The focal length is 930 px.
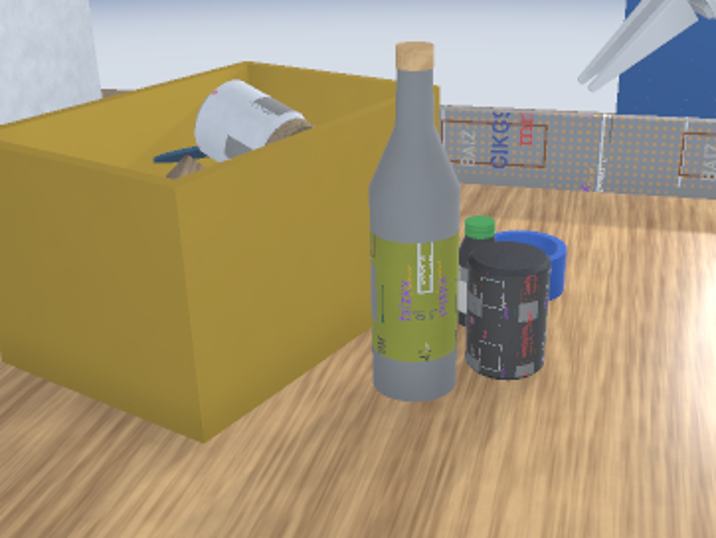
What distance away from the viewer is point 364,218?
2.940 ft

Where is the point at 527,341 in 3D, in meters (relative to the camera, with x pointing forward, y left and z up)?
(0.827, -0.151, -0.065)

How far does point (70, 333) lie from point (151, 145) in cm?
25.1

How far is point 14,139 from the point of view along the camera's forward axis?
84.8 cm

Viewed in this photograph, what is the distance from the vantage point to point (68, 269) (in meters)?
0.787

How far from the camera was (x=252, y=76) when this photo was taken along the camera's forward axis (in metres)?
1.084

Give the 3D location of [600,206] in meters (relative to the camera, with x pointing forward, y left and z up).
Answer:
(1.261, -0.330, 0.085)

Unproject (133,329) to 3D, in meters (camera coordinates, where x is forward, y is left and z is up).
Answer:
(0.765, 0.183, -0.049)

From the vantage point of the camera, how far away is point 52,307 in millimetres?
821

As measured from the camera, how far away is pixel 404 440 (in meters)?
0.761

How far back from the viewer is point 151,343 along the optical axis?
75.8 cm

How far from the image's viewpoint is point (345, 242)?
87.6cm

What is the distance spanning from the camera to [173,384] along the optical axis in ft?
2.495
